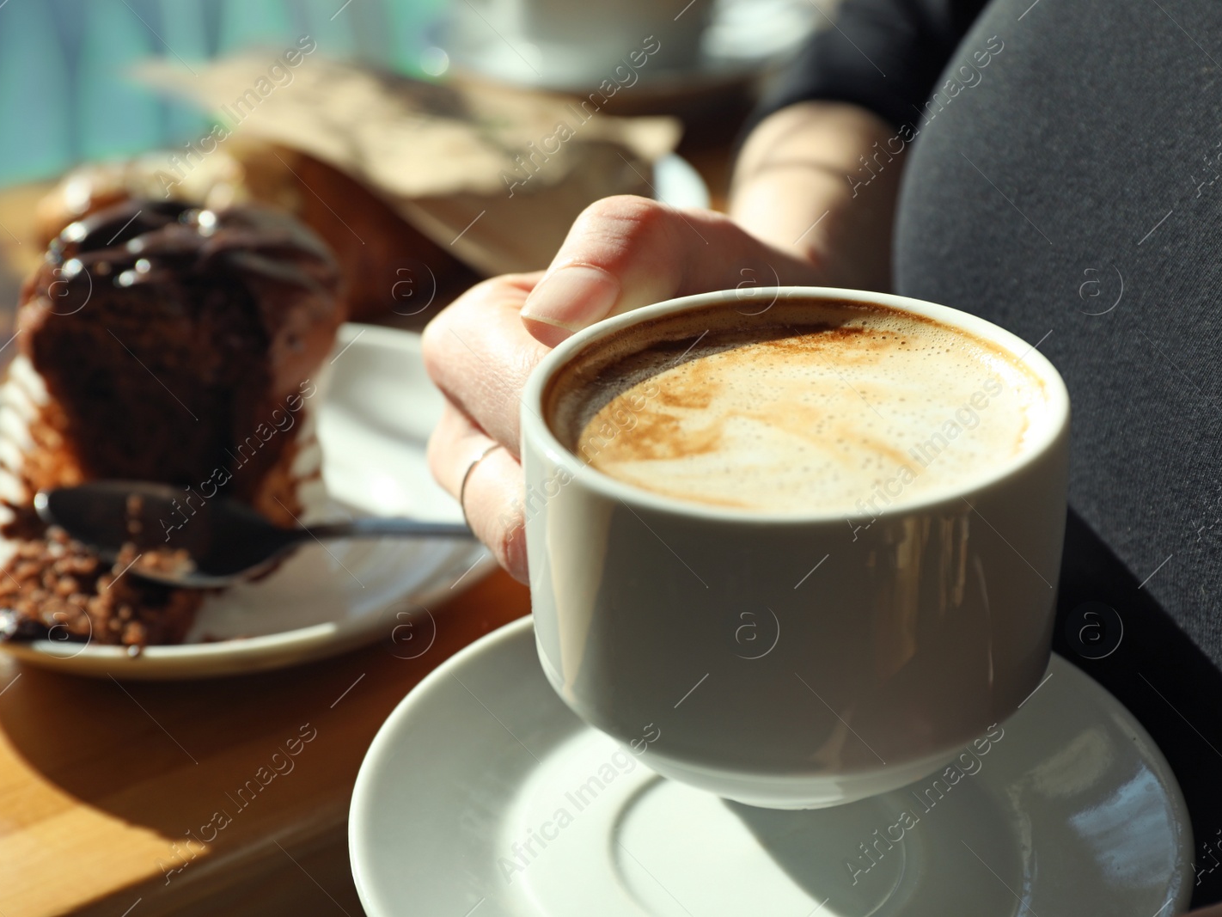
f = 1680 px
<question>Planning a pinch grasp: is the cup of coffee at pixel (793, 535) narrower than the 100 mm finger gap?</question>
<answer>Yes.</answer>
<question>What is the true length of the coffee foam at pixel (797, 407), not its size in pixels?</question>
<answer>86 mm.</answer>
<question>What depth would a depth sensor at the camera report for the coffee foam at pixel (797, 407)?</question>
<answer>292 mm.</answer>
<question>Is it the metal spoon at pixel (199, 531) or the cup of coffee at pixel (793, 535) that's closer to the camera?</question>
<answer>The cup of coffee.</answer>
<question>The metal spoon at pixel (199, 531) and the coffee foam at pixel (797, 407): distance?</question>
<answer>168 mm.</answer>
